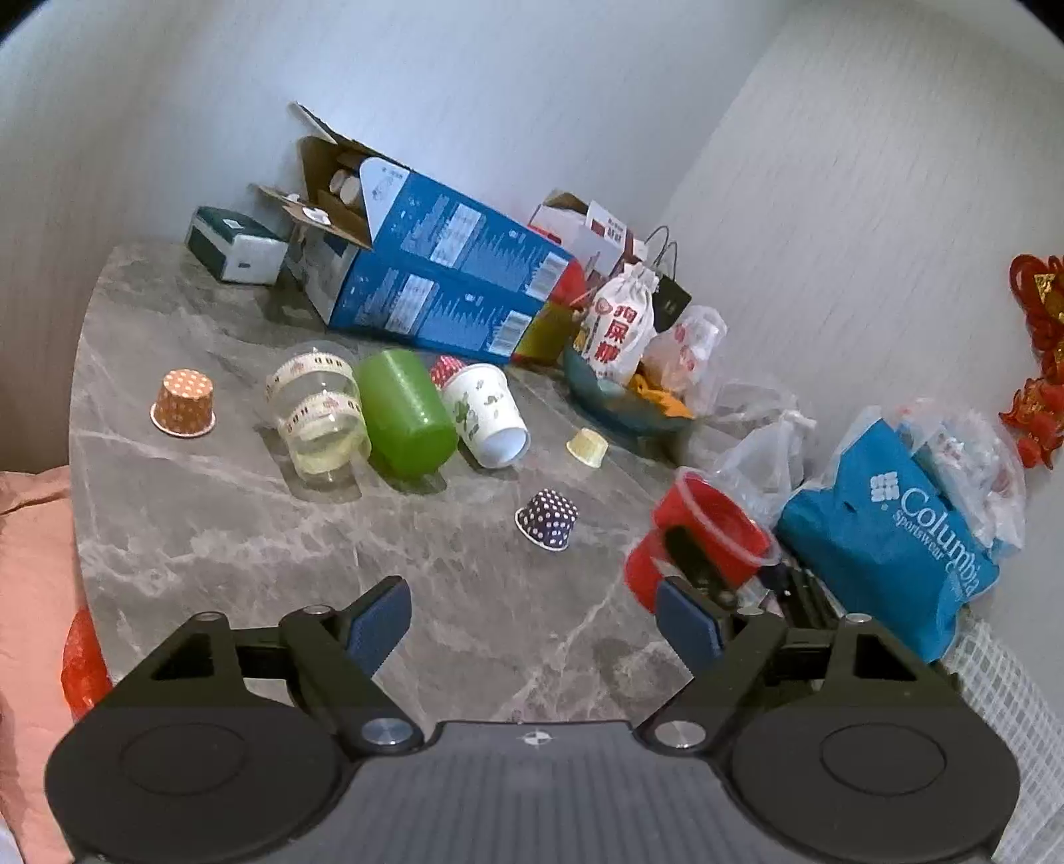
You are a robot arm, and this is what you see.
**Question:** Teleop here, how wide is the dark polka-dot paper cup at <548, 517> so I can set the jaws?
**Answer:** 4.0 cm or so.

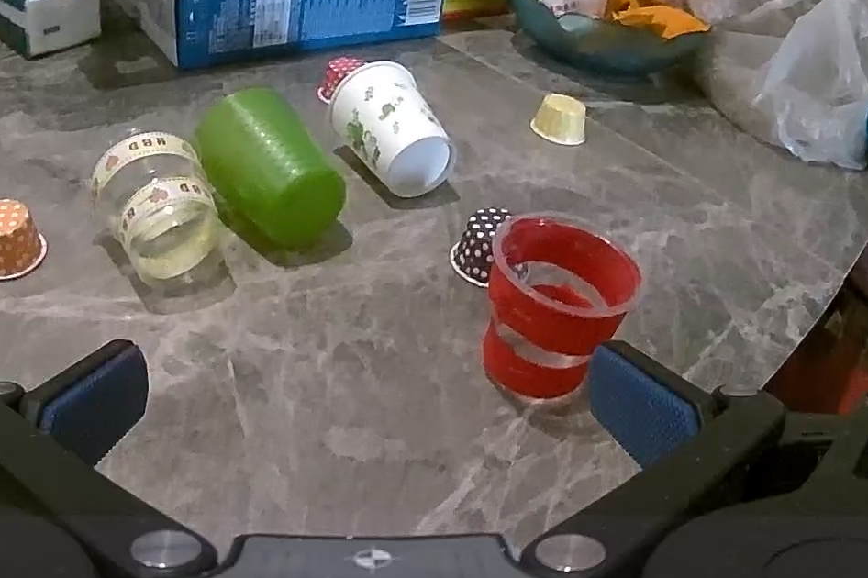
**Question:** Teleop here, how wide is the white cup so I can set the jaws?
**Answer:** 5.6 cm or so.

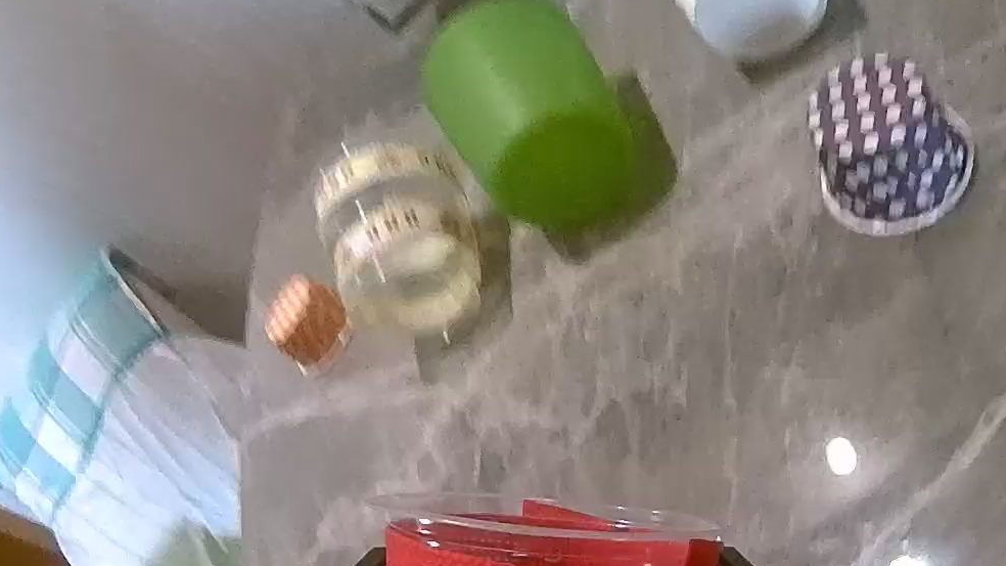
**Question:** Teleop here, how wide is the green cup at <519, 95> so I can set the jaws?
**Answer:** 5.8 cm or so.

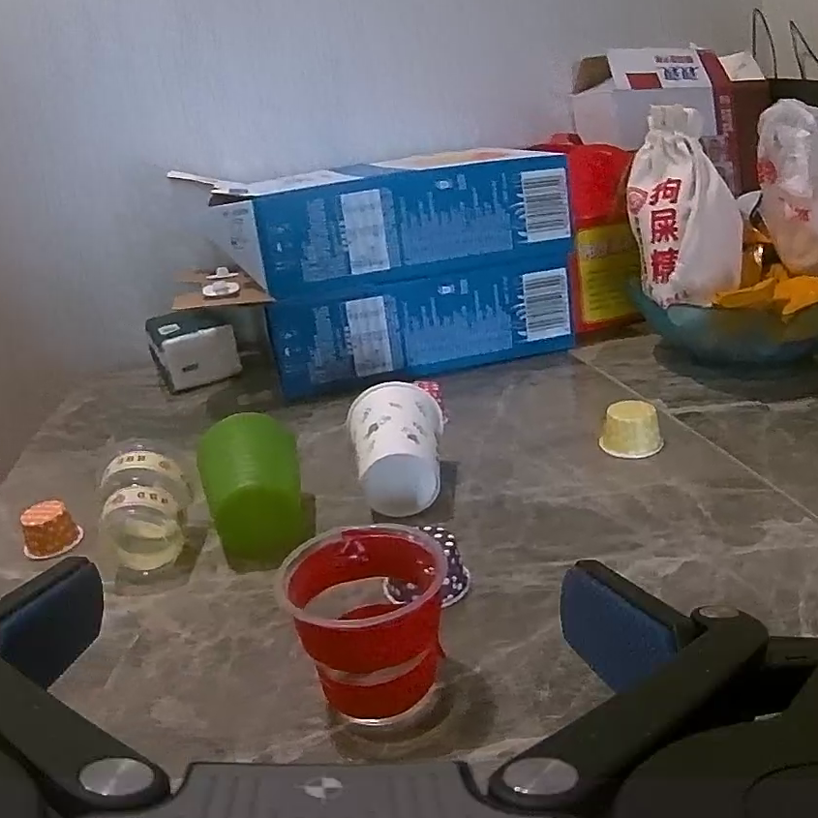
**Question:** Teleop here, how wide is the red plastic cup at <377, 651> so I can set the jaws?
**Answer:** 5.9 cm or so.

